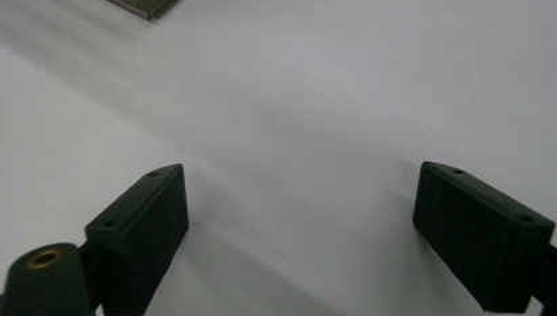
In this photo, of the spot at pixel (168, 198) and the spot at pixel (450, 92), the one closer to the camera is the spot at pixel (168, 198).
The distance of the spot at pixel (385, 112) from the spot at pixel (503, 180) is about 5 centimeters.
In this image, the depth of the spot at pixel (503, 180) is roughly 11 centimeters.
Relative to the camera, the spot at pixel (14, 178) sits at a depth of 11 centimeters.
The spot at pixel (385, 112) appears at a camera distance of 12 centimeters.
Relative to the camera, the spot at pixel (512, 303) sits at a depth of 6 centimeters.
The vector from the spot at pixel (512, 303) to the spot at pixel (450, 92) has a length of 9 centimeters.
